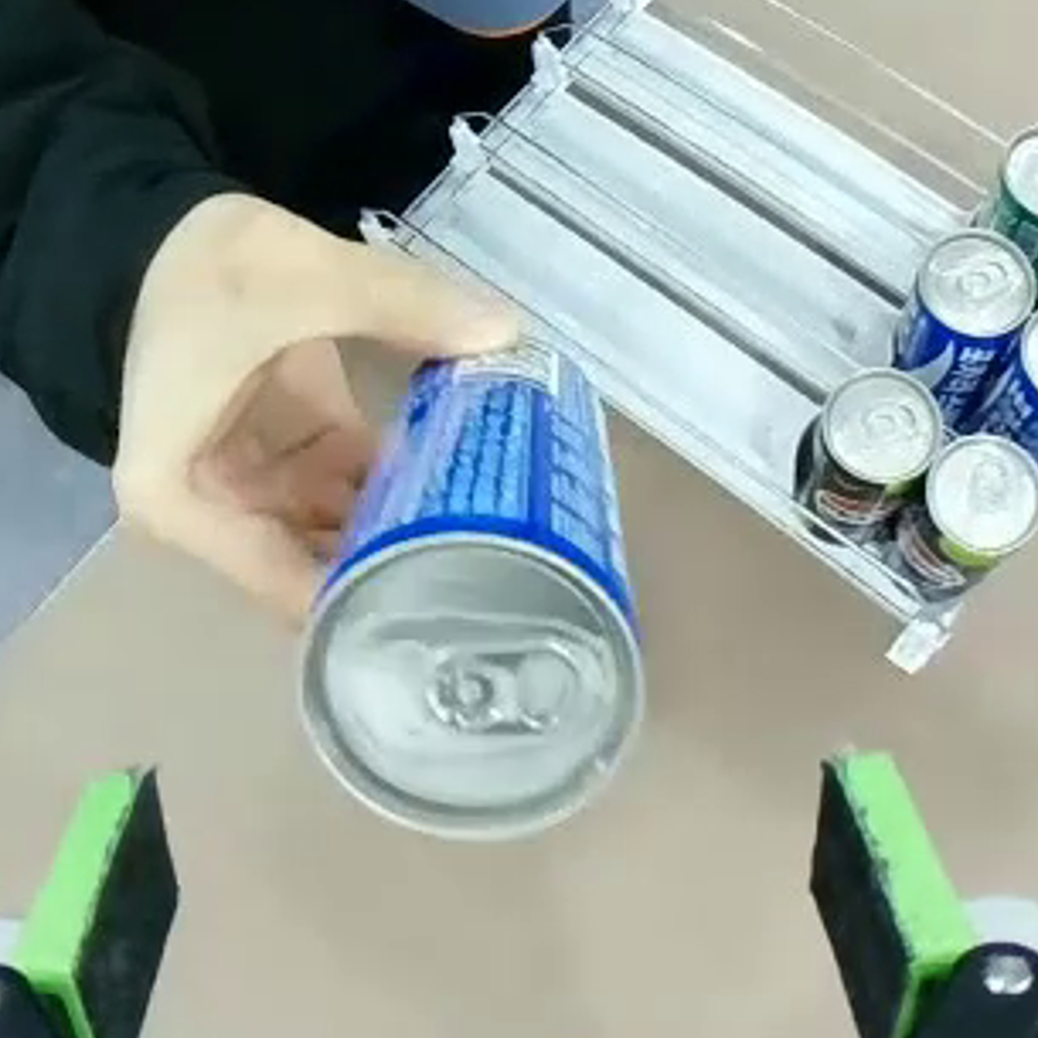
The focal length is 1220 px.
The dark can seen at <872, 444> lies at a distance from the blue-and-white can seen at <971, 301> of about 7.6 centimetres.
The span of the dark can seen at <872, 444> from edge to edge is 5.2 centimetres.
